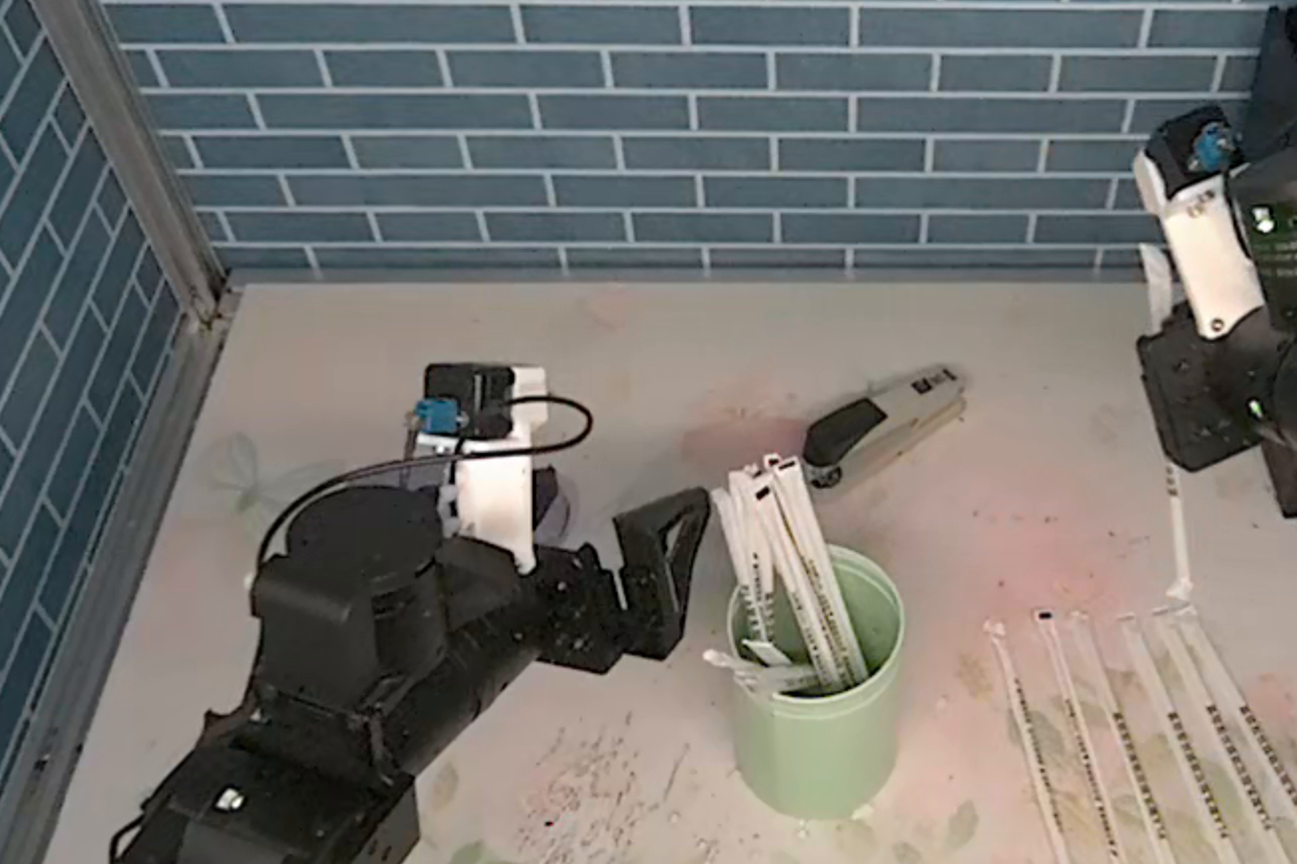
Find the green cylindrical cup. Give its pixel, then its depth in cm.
(827, 751), 87.4 cm
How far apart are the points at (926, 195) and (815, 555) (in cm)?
44.3
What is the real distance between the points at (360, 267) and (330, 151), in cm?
12.4
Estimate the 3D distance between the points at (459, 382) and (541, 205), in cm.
62.8
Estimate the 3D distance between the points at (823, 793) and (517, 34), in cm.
59.4
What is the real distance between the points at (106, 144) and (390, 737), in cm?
75.7
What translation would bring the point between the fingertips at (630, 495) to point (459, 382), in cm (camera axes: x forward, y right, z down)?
-12.4, -5.4, -5.5
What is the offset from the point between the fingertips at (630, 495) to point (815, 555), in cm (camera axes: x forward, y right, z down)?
12.8, 9.1, 4.3
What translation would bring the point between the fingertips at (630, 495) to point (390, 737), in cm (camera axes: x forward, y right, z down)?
-16.7, -7.0, 8.5
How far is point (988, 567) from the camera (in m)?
1.059
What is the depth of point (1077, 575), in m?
1.054
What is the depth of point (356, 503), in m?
0.566
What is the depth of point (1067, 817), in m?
0.933
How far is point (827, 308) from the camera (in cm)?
124.1
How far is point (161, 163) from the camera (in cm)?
116.5
